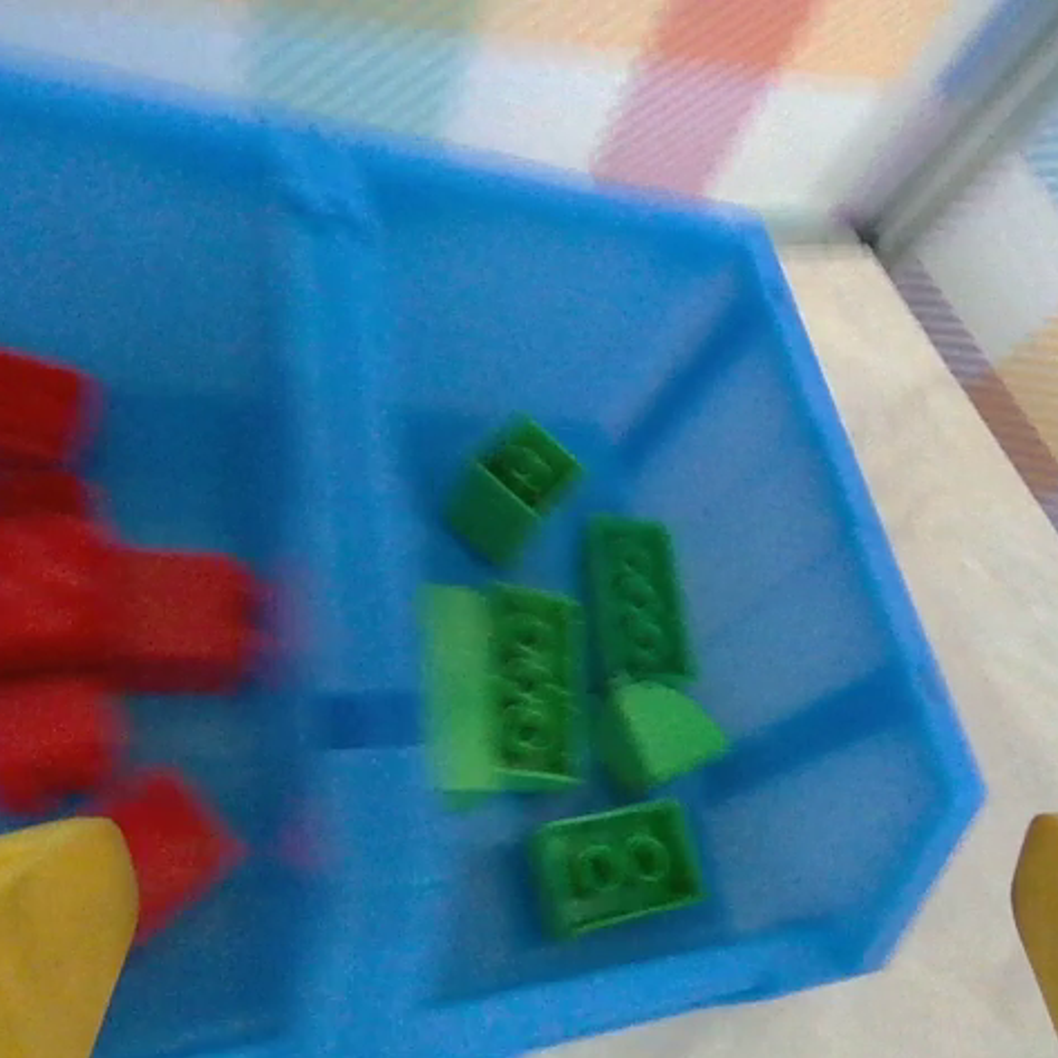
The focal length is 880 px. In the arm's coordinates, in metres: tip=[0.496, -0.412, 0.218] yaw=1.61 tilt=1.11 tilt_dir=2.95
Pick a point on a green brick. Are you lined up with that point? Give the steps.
Green brick: pixel (625, 864)
Where the gripper would land if it went straight down: (368, 986)
Offset right in the image ≈ 0.089 m
Offset up in the image ≈ 0.046 m
Image right, in the arm's axes = (cos(yaw), sin(yaw)) = (cos(1.61), sin(1.61)) = (-0.039, 0.999)
Image up, in the arm's axes = (-sin(yaw), cos(yaw)) = (-0.999, -0.039)
Move = offset right × image right + offset up × image up = 0.089 × (-0.039, 0.999) + 0.046 × (-0.999, -0.039) = (-0.049, 0.087) m
Goal = tip + move = (0.496, -0.412) + (-0.049, 0.087) = (0.447, -0.325) m
Distance to move = √((-0.049)² + 0.087²) = 0.100 m
Lined up (within 0.02 m)? 0.100 ≥ 0.02, so no
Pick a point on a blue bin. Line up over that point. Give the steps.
Blue bin: pixel (312, 316)
Where the gripper would land if it went straight down: (368, 986)
Offset right in the image ≈ -0.035 m
Offset up in the image ≈ 0.141 m
Image right, in the arm's axes = (cos(yaw), sin(yaw)) = (cos(1.61), sin(1.61)) = (-0.039, 0.999)
Image up, in the arm's axes = (-sin(yaw), cos(yaw)) = (-0.999, -0.039)
Move = offset right × image right + offset up × image up = -0.035 × (-0.039, 0.999) + 0.141 × (-0.999, -0.039) = (-0.139, -0.040) m
Goal = tip + move = (0.496, -0.412) + (-0.139, -0.040) = (0.357, -0.452) m
Distance to move = √((-0.139)² + (-0.040)²) = 0.145 m
Already lined up (within 0.02 m)? 0.145 ≥ 0.02, so no
